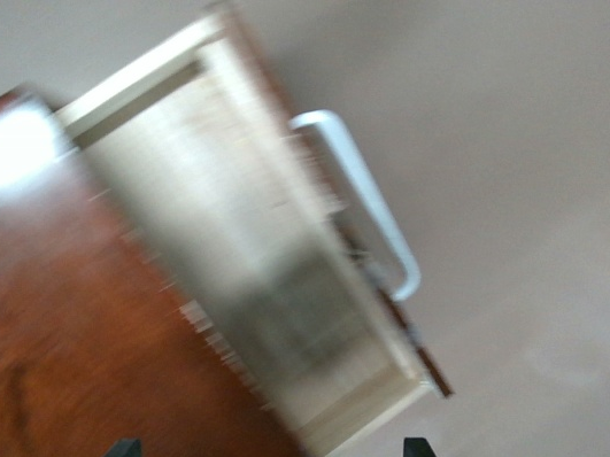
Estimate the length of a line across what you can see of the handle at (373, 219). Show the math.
True size ≈ 17.3 cm
Endpoints: (310, 112), (415, 290)
Apparent size = √((415 - 310)² + (290 - 112)²) = 207 px
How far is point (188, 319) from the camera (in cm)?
27.1
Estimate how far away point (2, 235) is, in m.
0.235
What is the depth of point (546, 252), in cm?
57.4
